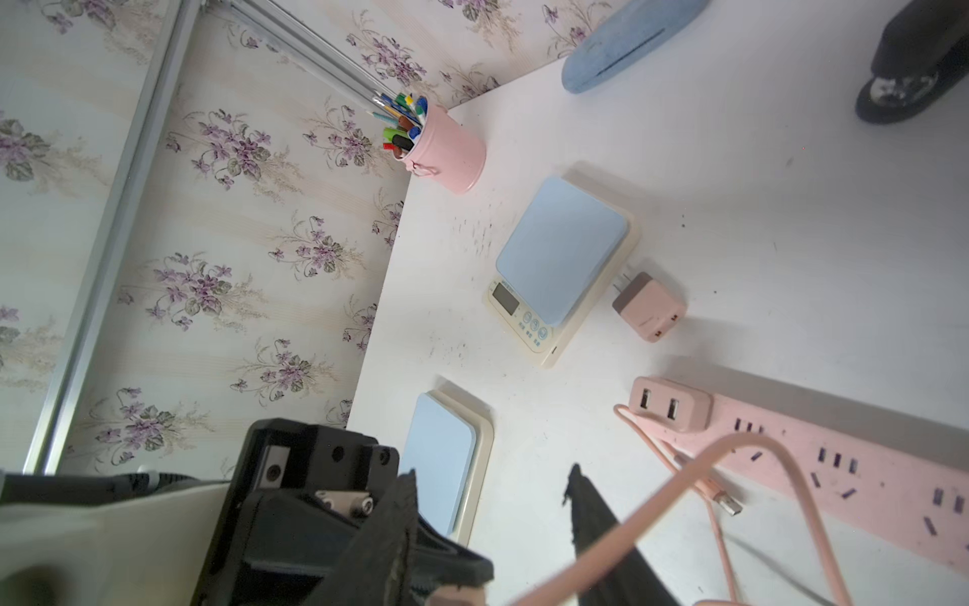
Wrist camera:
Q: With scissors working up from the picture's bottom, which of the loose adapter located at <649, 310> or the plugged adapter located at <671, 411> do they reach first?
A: the plugged adapter
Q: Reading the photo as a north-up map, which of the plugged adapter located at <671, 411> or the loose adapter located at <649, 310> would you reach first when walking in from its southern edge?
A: the plugged adapter
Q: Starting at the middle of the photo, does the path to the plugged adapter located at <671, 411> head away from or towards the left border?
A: away from
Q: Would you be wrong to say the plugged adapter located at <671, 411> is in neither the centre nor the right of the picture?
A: yes
